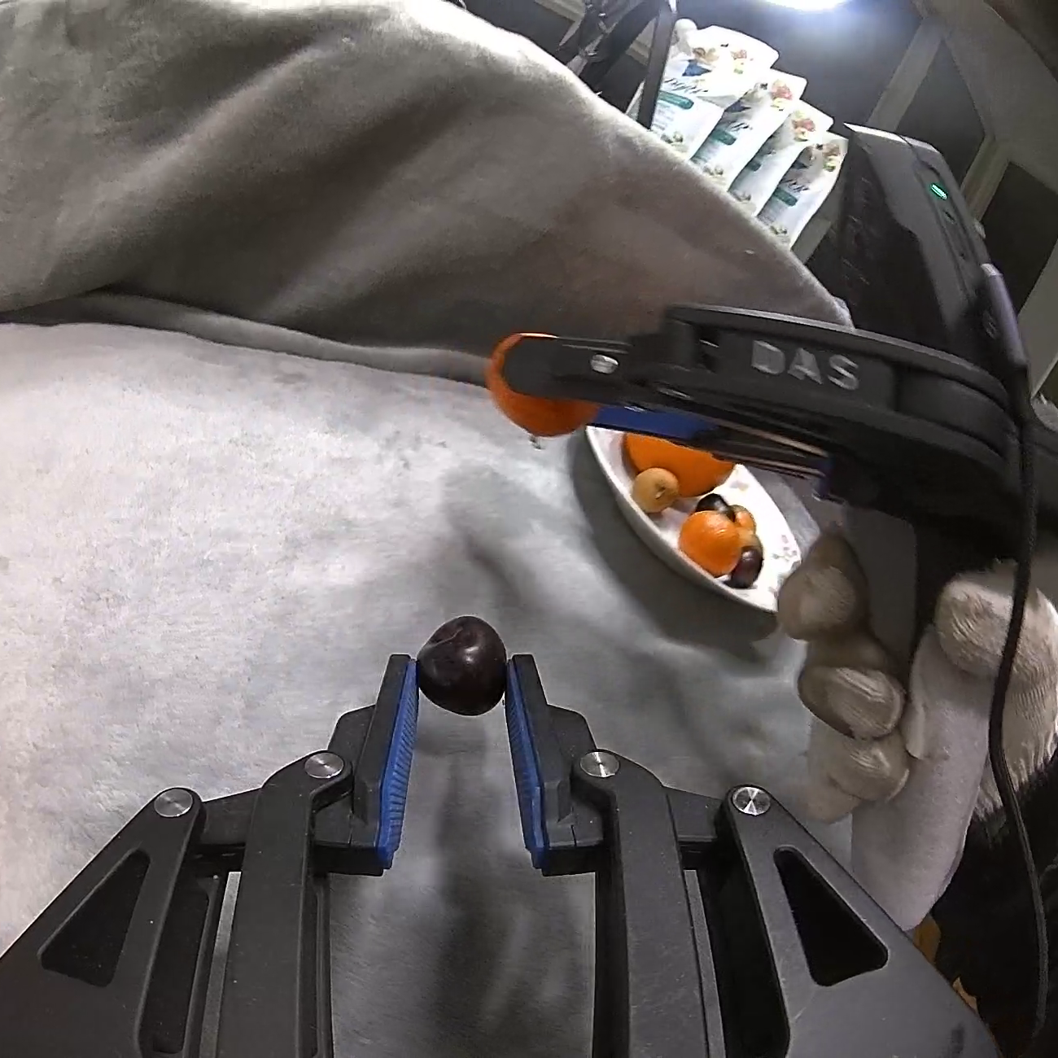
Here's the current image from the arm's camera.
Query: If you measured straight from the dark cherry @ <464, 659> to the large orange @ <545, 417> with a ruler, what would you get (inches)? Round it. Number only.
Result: 3
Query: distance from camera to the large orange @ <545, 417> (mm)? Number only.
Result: 160
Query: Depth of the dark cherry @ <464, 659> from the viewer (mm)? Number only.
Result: 114
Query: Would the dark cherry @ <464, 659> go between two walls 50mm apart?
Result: yes
